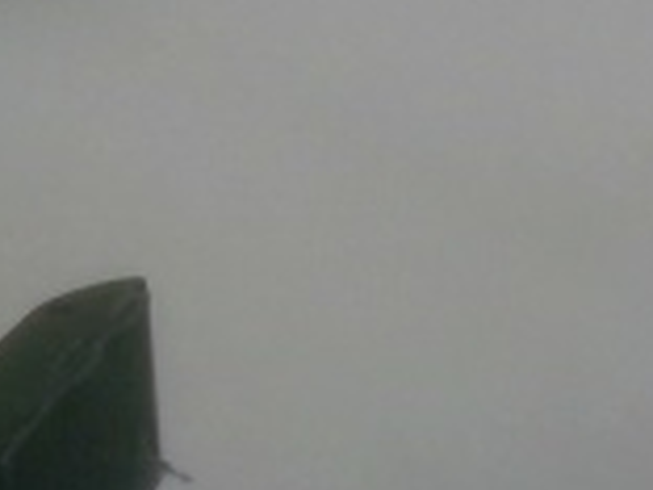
Question: what is distance of the spot at pixel (412,77) to the camera
1) 12.2 inches 2) 19.5 inches
Answer: 1) 12.2 inches

Question: The spot at pixel (127,152) vs the spot at pixel (249,446): is the first one farther from the camera?
1) No 2) Yes
Answer: 2) Yes

Question: closer to camera: the spot at pixel (529,102) or the spot at pixel (362,190)?
1) the spot at pixel (529,102) 2) the spot at pixel (362,190)
Answer: 2) the spot at pixel (362,190)

Question: Let me know the depth of the spot at pixel (98,211).
1) 18.4 inches 2) 9.8 inches
Answer: 2) 9.8 inches

Question: Give an estimate of the distance between the spot at pixel (529,102) and the spot at pixel (249,446).
1) 4.2 inches 2) 2.7 inches 3) 6.5 inches
Answer: 3) 6.5 inches

Question: Distance of the spot at pixel (378,265) from the lens?
1) 16.6 inches 2) 9.0 inches
Answer: 2) 9.0 inches

